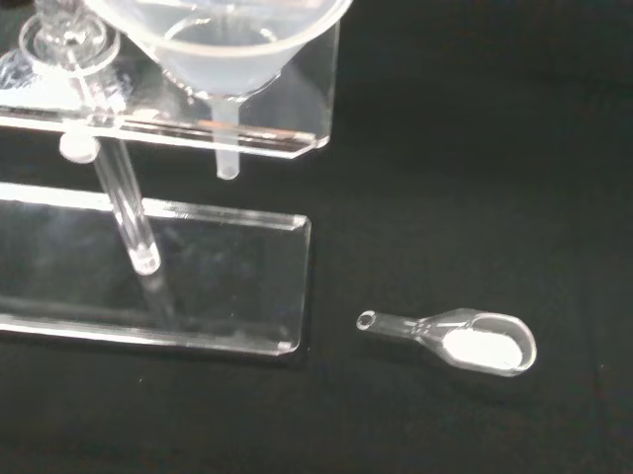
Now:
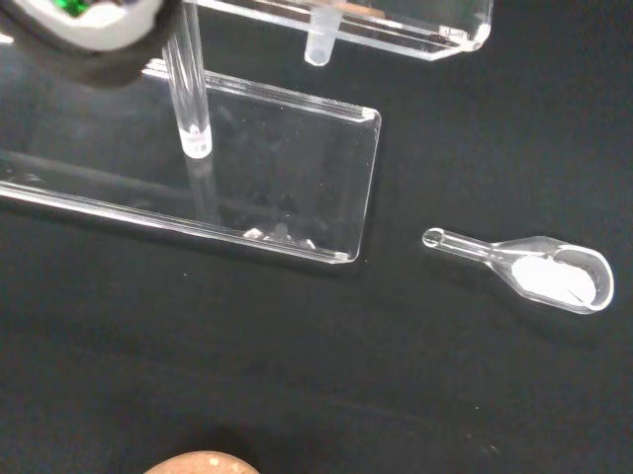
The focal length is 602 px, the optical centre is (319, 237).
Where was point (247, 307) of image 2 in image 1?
[200, 404]
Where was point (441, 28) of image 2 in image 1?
[297, 133]
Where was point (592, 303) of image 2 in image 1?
[519, 365]
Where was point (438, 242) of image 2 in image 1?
[369, 324]
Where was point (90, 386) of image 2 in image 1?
out of view
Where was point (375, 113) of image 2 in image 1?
[305, 219]
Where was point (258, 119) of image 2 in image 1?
[202, 235]
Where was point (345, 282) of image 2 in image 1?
[290, 370]
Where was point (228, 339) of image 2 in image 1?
[183, 436]
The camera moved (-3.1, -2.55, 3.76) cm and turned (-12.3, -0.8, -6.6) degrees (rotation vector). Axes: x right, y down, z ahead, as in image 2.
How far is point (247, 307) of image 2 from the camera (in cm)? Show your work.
In image 1: (200, 404)
Lens distortion: small
With the camera's turn undone = (200, 404) rotated by (12.3, 0.8, 6.6) degrees = (202, 257)
Disparity in y = 257 - 307 = -50 px
Pixels from centre = 257 - 237 = 20 px
Depth = (focal length * move down - pixels from centre * move ahead) / disparity = (602 * (-2.55) - 20 * 3.76) / (-50) = (-1535.1 - 75.2) / (-50) = -1610.3 / (-50) = 32.2 cm
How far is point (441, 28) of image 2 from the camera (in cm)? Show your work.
In image 1: (297, 133)
Lens distortion: small
With the camera's turn undone = (297, 133) rotated by (12.3, 0.8, 6.6) degrees = (325, -9)
Disparity in x = 325 - 441 = -116 px
Pixels from centre = 325 - 319 = 6 px
Depth = (focal length * move right - pixels from centre * move ahead) / disparity = (602 * (-3.1) - 6 * 3.76) / (-116) = (-1866.2 - 22.56) / (-116) = -1888.76 / (-116) = 16.3 cm
